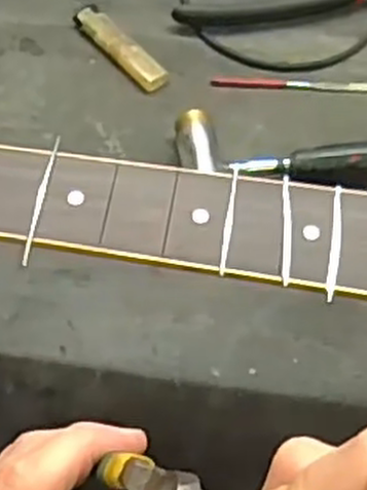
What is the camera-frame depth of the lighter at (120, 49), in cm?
53.6
